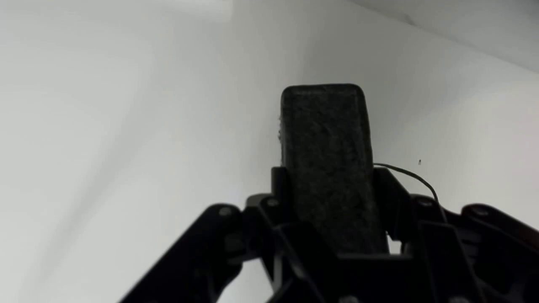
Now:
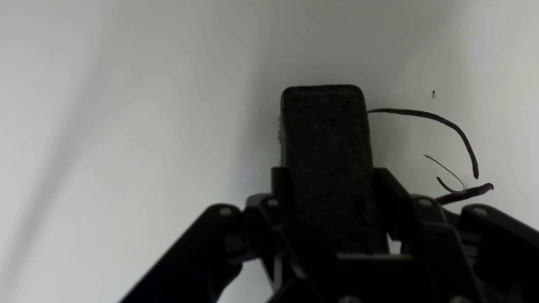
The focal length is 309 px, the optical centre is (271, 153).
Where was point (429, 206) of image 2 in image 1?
on the gripper
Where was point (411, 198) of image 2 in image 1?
on the gripper
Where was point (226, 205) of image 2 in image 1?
on the gripper
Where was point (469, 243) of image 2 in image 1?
on the gripper
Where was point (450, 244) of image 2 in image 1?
on the gripper
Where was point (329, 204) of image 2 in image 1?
moved
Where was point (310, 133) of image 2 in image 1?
moved
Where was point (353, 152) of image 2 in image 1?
moved
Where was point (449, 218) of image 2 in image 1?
on the gripper
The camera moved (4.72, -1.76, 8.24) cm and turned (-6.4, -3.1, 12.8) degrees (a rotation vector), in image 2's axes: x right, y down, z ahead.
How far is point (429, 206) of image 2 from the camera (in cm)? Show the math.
In image 1: it moves with the camera, so can't triangulate
Depth by eye ~ 12.1 cm
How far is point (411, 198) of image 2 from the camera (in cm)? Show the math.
In image 1: it moves with the camera, so can't triangulate
Depth by eye ~ 12.7 cm
